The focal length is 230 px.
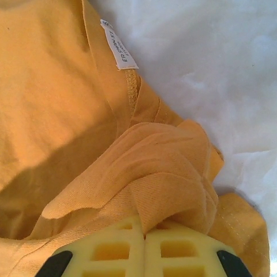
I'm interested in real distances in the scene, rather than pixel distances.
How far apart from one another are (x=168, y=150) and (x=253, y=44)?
3.93 inches

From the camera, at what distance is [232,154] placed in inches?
6.13

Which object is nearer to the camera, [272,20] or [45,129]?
[272,20]

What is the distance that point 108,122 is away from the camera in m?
0.184

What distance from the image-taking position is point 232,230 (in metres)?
0.145

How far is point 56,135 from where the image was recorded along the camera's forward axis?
20.2 cm

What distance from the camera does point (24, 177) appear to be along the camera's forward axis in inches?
8.54

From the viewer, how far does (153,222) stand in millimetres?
78

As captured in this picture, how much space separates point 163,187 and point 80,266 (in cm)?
4.1

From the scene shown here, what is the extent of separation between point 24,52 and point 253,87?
18.5 cm

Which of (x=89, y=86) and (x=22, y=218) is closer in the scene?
(x=89, y=86)

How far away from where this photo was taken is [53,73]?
7.54 inches

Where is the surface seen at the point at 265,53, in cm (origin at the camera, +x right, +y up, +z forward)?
(8.3, 5.6, 14.7)

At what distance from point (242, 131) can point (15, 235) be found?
0.224 m

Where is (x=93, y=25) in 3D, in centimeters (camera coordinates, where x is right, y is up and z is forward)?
(-3.3, 8.2, 16.5)

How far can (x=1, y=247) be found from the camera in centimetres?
20.7

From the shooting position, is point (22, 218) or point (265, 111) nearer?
point (265, 111)
